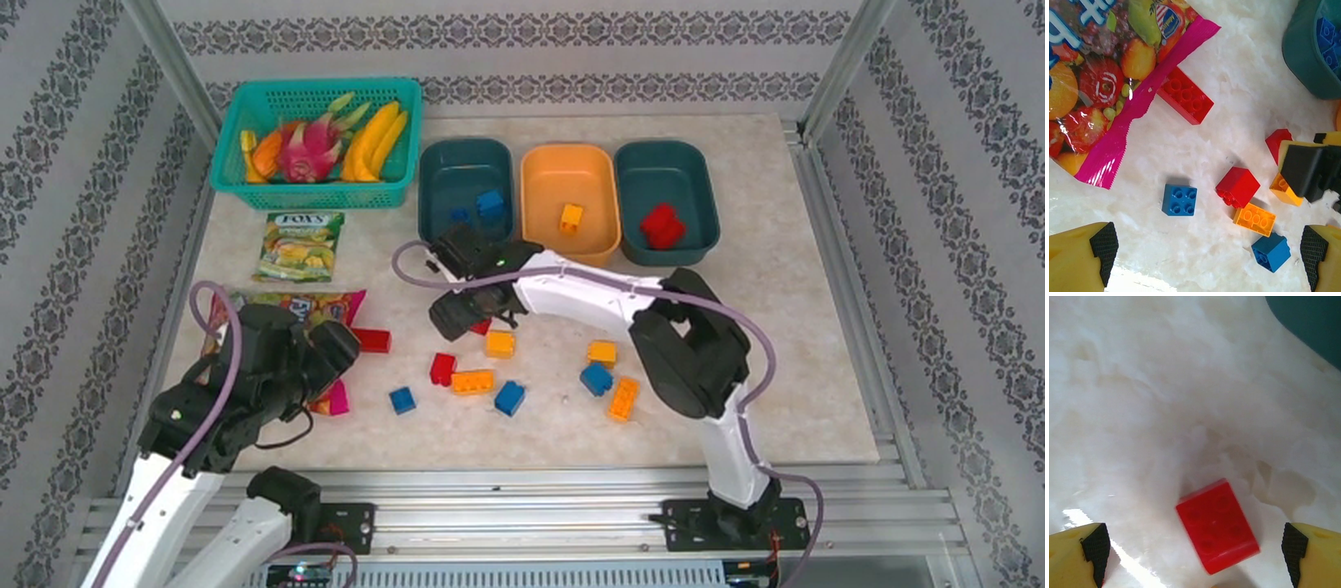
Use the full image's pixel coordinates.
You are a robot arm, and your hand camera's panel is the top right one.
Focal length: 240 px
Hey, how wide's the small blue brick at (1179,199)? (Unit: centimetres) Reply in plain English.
The real width of the small blue brick at (1179,199) is roughly 3.5cm.

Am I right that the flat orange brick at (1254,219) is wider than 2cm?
yes

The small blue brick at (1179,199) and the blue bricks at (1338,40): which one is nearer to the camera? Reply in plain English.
Measured from the camera, the closer of the small blue brick at (1179,199) and the blue bricks at (1338,40) is the small blue brick.

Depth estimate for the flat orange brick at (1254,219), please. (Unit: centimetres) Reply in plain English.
The distance from the camera to the flat orange brick at (1254,219) is 32.0cm.

